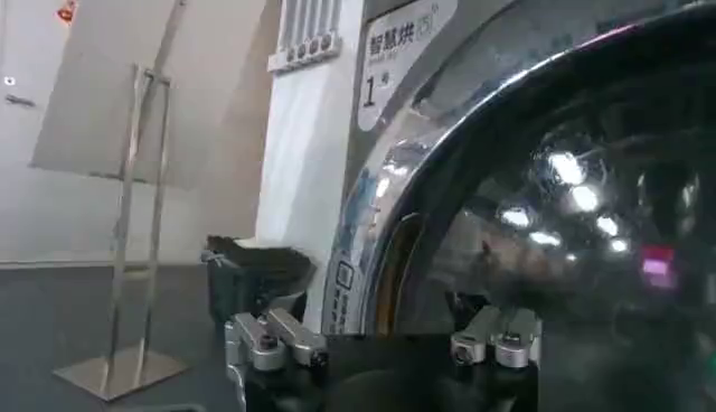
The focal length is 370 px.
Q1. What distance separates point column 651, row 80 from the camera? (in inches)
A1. 9.8in

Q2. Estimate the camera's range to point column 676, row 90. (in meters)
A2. 0.244m

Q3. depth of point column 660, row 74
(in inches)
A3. 9.6in

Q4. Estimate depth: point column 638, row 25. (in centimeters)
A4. 22.6cm

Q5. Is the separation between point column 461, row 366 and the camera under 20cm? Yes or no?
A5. yes

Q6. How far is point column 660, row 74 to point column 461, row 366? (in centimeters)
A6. 24.8cm

